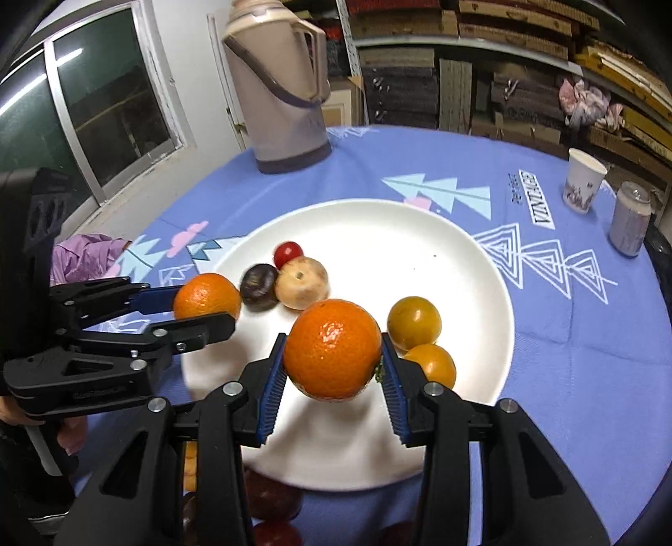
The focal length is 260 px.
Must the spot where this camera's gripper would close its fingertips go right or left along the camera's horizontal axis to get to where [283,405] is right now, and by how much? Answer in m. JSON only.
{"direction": "left", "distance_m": 0.036}

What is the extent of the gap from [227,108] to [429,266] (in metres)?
1.570

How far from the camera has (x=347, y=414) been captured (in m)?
0.155

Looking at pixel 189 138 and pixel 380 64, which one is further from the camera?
pixel 189 138

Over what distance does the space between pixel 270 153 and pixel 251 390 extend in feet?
1.511

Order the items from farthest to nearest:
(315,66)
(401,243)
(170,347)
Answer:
(315,66) → (401,243) → (170,347)

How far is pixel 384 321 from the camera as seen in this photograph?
0.650 feet

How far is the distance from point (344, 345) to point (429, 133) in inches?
22.40

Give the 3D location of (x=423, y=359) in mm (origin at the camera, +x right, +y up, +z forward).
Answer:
(52, -47, 135)

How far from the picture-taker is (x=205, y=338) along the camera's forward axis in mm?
128

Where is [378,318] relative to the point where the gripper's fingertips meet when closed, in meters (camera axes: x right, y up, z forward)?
(0.036, 0.003, 0.073)

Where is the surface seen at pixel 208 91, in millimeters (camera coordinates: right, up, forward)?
(-701, 1051, 1058)

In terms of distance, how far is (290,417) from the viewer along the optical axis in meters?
0.159

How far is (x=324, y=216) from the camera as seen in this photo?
0.898ft

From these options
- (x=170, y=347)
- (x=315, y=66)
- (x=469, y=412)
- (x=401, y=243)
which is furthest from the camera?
(x=315, y=66)

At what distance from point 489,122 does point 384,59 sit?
0.626 metres

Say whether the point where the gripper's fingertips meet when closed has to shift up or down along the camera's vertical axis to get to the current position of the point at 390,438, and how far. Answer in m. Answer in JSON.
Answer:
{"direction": "down", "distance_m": 0.064}

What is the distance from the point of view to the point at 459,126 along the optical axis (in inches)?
40.81

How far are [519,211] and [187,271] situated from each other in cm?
45.1

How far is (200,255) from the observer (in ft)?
1.059

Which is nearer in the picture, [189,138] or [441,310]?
[441,310]

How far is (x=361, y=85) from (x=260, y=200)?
1147mm

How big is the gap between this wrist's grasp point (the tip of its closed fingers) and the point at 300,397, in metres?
0.067

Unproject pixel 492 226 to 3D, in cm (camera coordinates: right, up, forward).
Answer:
(19.2, 6.0, 26.2)

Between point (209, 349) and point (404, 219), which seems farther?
point (404, 219)

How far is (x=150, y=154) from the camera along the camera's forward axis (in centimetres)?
102.7

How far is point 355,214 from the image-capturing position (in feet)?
0.882
